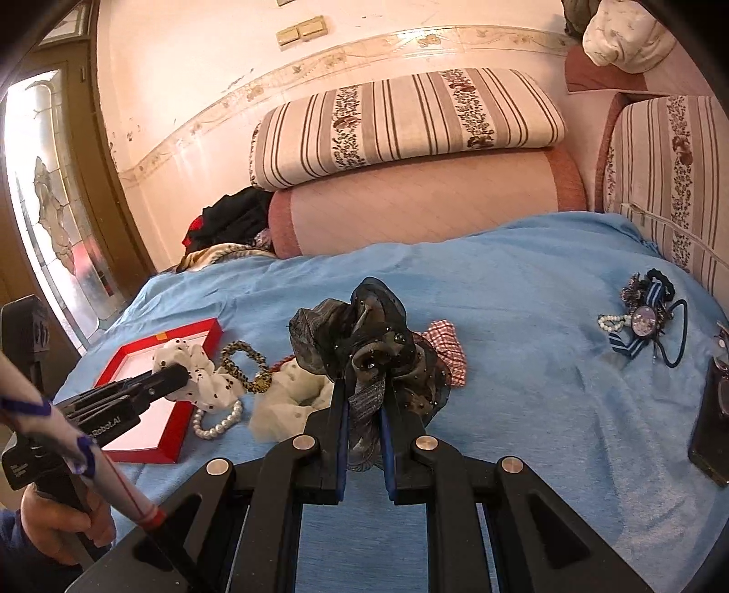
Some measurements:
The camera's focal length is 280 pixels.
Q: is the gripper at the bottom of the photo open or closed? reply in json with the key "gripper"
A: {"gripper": "closed"}
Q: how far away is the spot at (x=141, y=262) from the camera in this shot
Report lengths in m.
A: About 1.048 m from the camera.
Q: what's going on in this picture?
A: a robot gripper has hold of a dark sheer scrunchie above a blue-covered bed or sofa, with other hair accessories, a red and white box and a second device held by a hand around it.
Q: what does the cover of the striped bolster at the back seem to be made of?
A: it seems to be made of woven fabric.
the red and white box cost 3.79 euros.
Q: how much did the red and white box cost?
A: it cost 3.79 euros.
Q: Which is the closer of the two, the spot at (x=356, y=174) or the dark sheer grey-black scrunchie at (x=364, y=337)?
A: The dark sheer grey-black scrunchie at (x=364, y=337), it seems.
